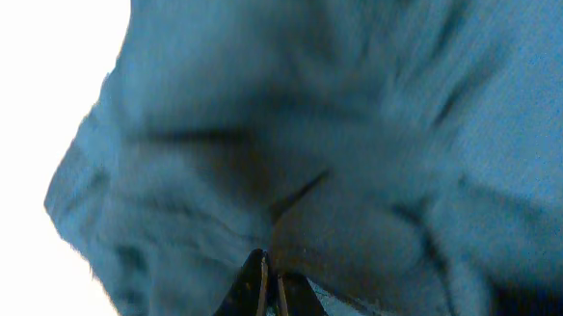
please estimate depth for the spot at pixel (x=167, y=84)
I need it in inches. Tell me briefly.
Approximately 5 in.
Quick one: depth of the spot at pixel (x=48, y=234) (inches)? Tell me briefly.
Maybe 8 in.
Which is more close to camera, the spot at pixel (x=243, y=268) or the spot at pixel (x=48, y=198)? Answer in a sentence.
It's the spot at pixel (x=243, y=268).
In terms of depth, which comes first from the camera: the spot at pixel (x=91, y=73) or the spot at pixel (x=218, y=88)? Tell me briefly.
Looks like the spot at pixel (x=218, y=88).
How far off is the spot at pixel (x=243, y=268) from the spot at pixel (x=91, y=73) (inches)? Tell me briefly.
Roughly 6 in.
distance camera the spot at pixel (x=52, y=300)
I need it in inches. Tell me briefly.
About 8 in.
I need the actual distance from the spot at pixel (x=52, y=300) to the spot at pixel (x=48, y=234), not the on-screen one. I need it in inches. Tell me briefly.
Around 2 in, point to point.
